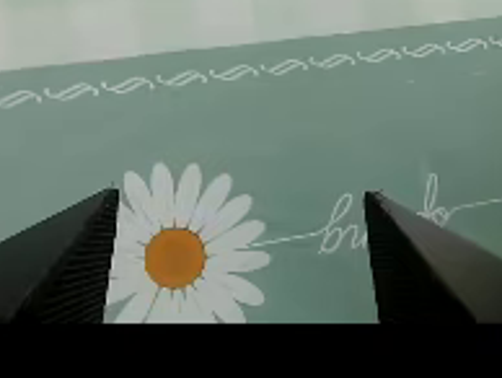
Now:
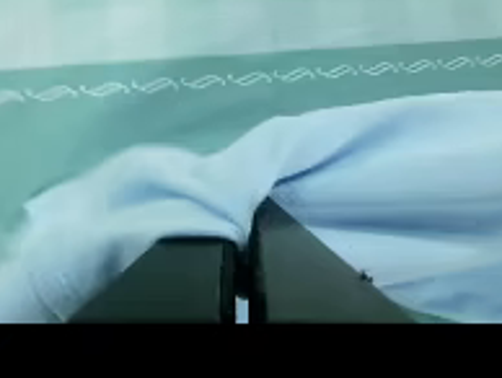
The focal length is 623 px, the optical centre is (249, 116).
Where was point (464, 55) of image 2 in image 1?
[475, 36]
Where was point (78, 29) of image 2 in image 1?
[40, 29]
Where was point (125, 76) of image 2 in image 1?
[93, 77]
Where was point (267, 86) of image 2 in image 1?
[255, 81]
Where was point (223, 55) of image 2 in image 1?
[202, 49]
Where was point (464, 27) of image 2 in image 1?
[472, 5]
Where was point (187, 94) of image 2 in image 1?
[166, 94]
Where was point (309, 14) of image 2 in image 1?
[296, 0]
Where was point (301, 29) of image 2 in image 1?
[288, 17]
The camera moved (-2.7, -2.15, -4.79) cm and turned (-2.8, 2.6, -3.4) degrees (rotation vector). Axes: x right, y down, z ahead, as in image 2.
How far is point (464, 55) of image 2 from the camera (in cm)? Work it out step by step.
In image 1: (475, 36)
Lens distortion: small
Without the rotation = (475, 36) rotated by (2.8, -2.6, 3.4) degrees = (450, 19)
Parallax in y = 19 - 55 = -36 px
Pixels from centre = 19 - 116 = -97 px
Depth = (focal length · move down - pixels from centre · move ahead) / parallax = (623 · (-2.15) - (-97) · (-4.79)) / (-36) = (-1339.45 - 464.63) / (-36) = -1804.08 / (-36) = 50.1 cm
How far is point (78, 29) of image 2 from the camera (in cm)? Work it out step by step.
In image 1: (40, 29)
Lens distortion: small
Without the rotation = (40, 29) rotated by (2.8, -2.6, 3.4) degrees = (13, -17)
Parallax in x = 13 - 78 = -65 px
Pixels from centre = 13 - 249 = -236 px
Depth = (focal length · move right - pixels from centre · move ahead) / parallax = (623 · (-2.7) - (-236) · (-4.79)) / (-65) = (-1682.1 - 1130.44) / (-65) = -2812.54 / (-65) = 43.3 cm
